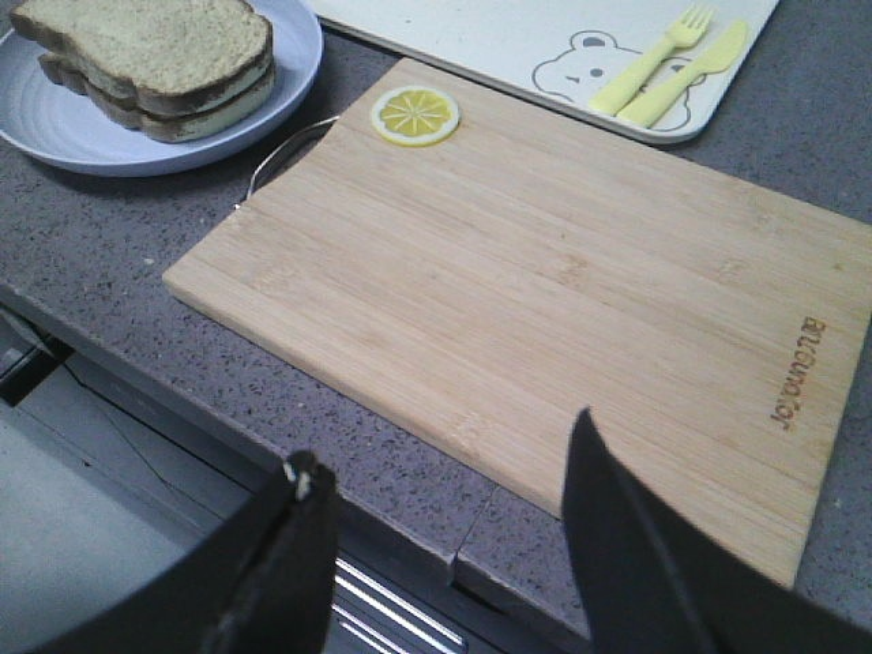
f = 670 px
In cm, what is the displacement from the camera's optical center to the lemon slice? Use the axes x right, y down, z forward. -> (-1.2, -12.5, 43.3)
Using camera axes x right, y down, z forward, what displacement in cm would take the gripper's fingertips to the top bread? -> (-16.3, -18.9, 30.2)
